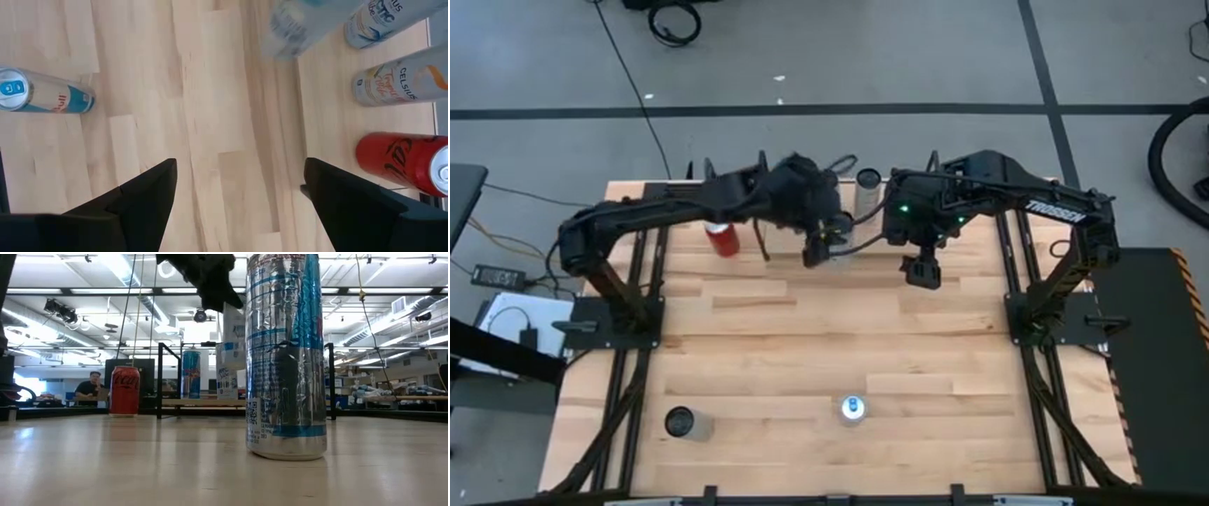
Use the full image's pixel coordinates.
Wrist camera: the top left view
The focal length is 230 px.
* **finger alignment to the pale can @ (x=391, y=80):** 18.5 centimetres to the right, 1.7 centimetres up
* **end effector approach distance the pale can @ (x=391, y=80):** 16.5 centimetres
